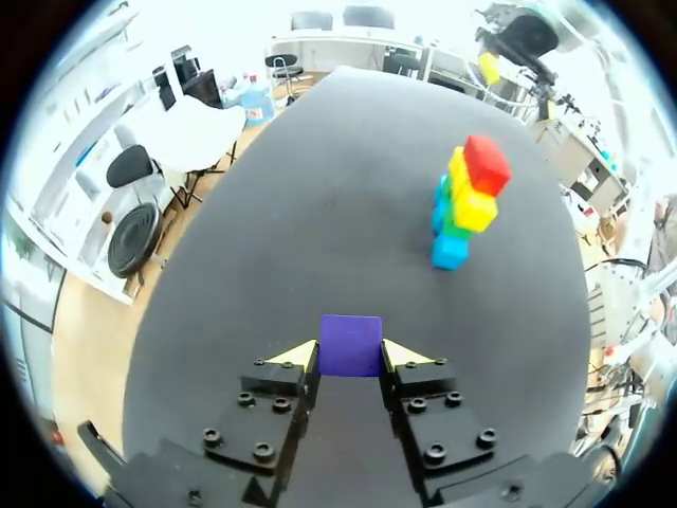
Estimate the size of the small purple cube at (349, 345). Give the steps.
Physical size ≈ 3.0 cm
Opposite edges: (318, 344), (380, 347)
Size in pixels = sqrt((380 - 318)^2 + (347 - 344)^2) = 62 px
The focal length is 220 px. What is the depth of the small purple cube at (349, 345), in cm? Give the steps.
Distance from the camera = focal length * physical size / size in pixels = 220 * 3.0 / 62 = 10.6 cm
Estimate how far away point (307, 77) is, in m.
2.244
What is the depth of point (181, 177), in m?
0.857
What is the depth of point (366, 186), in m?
0.290
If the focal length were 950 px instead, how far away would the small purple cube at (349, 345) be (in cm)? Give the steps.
Distance from the camera = focal length * physical size / size in pixels = 950 * 3.0 / 62 = 46.0 cm
